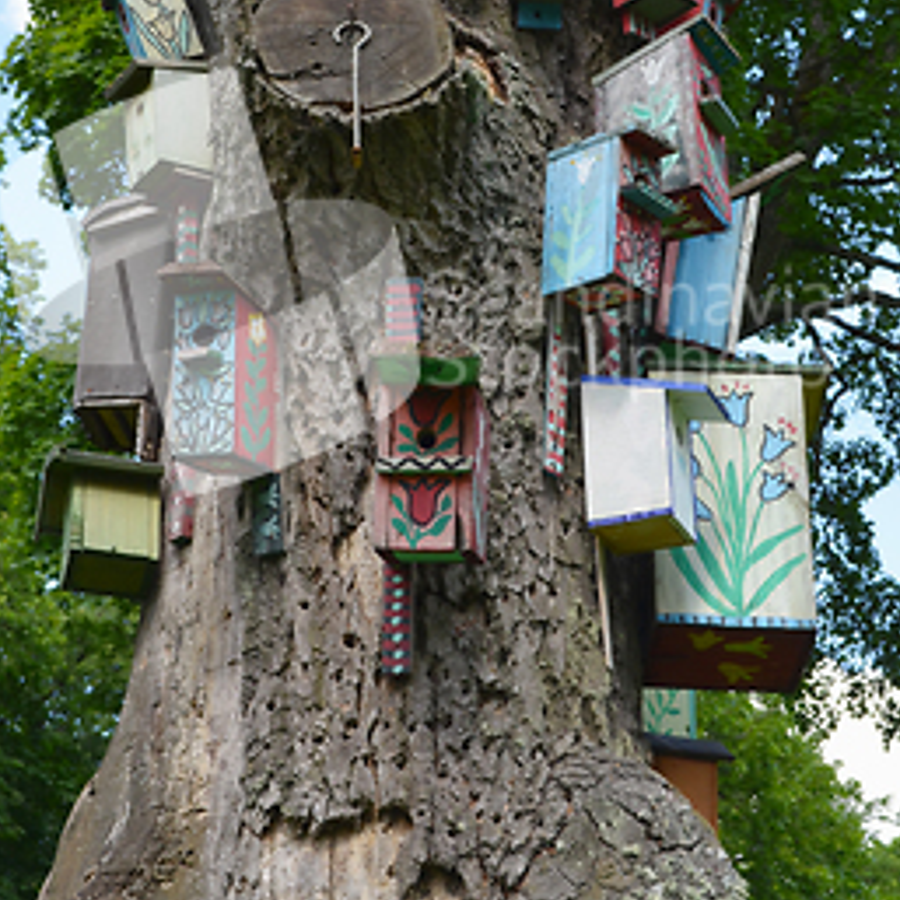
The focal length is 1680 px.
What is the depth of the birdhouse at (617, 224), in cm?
299.6
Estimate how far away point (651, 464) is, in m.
2.91
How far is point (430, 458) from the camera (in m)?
2.68
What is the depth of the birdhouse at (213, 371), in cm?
300.2
